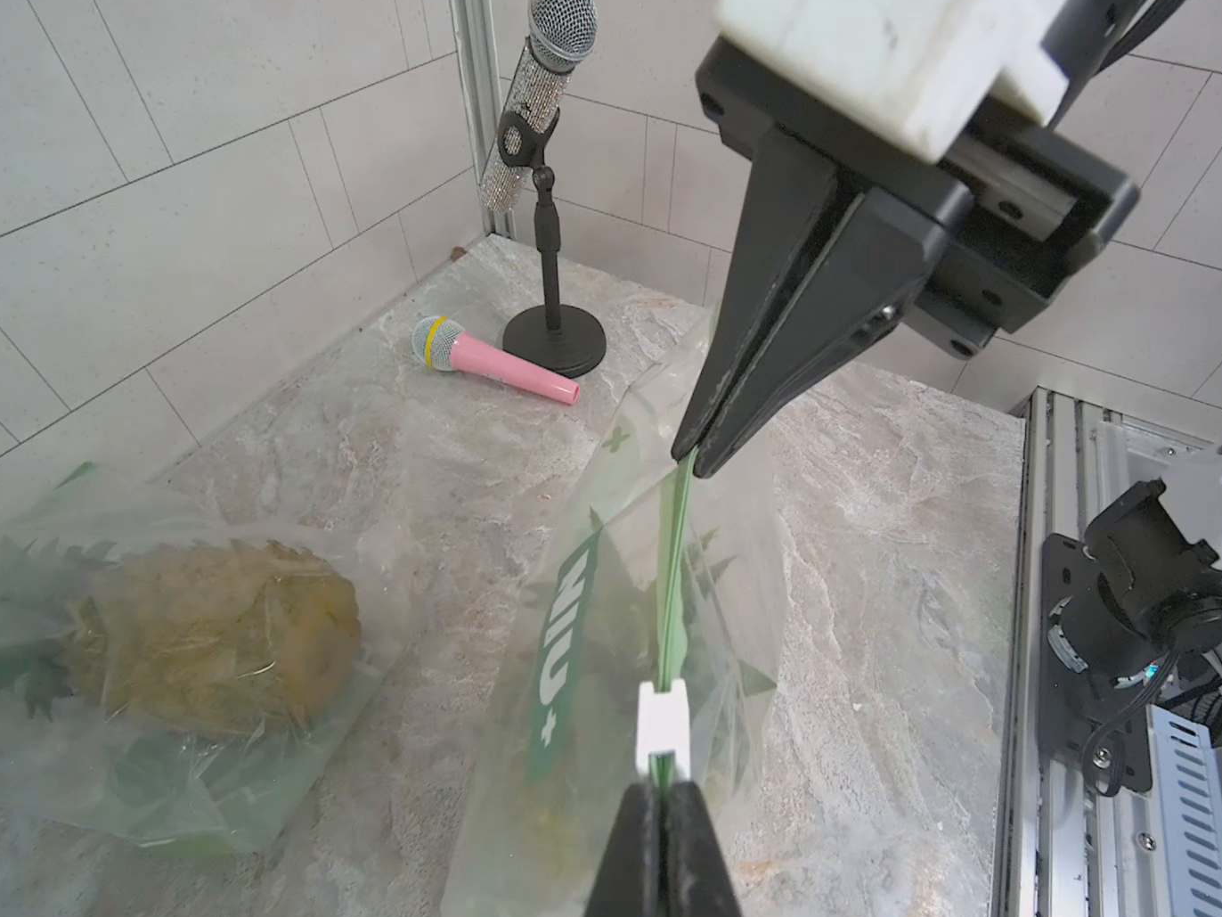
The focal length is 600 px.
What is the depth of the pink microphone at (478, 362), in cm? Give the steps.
Actual size ~ 15.2 cm
Edges: (414, 330), (553, 399)
Size in pixels = sqrt((553 - 414)**2 + (399 - 330)**2) = 155 px
Depth = focal length * actual size / size in pixels = 600 * 15.2 / 155 = 58.8 cm
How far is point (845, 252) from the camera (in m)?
0.140
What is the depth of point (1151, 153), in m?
0.525
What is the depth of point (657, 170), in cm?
71.7
